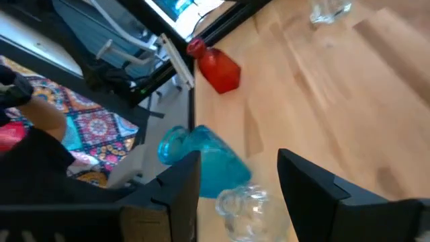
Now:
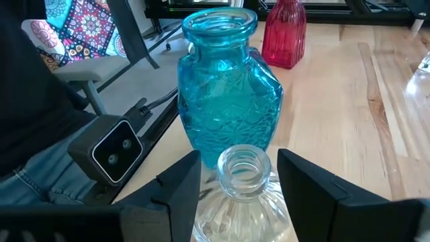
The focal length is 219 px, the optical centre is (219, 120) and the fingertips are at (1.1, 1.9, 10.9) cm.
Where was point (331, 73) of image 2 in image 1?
[264, 71]
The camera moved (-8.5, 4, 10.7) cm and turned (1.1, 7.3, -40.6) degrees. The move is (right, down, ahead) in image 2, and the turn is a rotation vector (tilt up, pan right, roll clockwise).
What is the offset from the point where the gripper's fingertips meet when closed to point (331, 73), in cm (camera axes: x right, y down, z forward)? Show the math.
Match in image 1: (264, 71)
Lens distortion: small
With the camera's turn undone = (264, 71) rotated by (-1.1, -7.3, 40.6) degrees = (257, 107)
Parallax in x = 257 - 331 = -74 px
Pixels from centre = 257 - 219 = 38 px
Depth = (focal length * move right - pixels from centre * move ahead) / parallax = (219 * (-8.5) - 38 * 10.7) / (-74) = (-1861.5 - 406.6) / (-74) = -2268.1 / (-74) = 30.6 cm
Right of the camera: about 15.8 cm
Down from the camera: about -6.7 cm
Offset = (right, down, depth) - fingertips = (15.8, -6.7, 30.6) - (1.1, 1.9, 10.9) = (14.7, -8.6, 19.7) cm
Is that point where the fingertips would close? no
